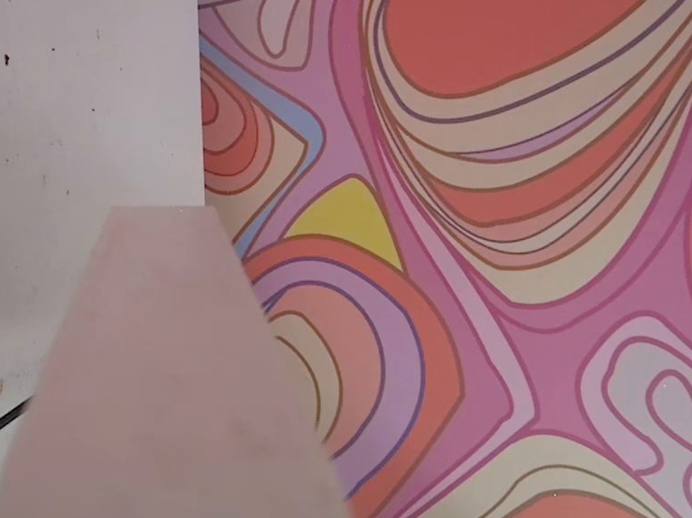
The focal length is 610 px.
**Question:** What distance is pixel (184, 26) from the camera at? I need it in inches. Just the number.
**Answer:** 21.1

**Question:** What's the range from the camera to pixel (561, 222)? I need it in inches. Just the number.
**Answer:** 24.1

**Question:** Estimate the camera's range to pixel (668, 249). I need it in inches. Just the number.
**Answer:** 23.7

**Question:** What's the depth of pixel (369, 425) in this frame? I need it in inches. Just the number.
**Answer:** 25.3

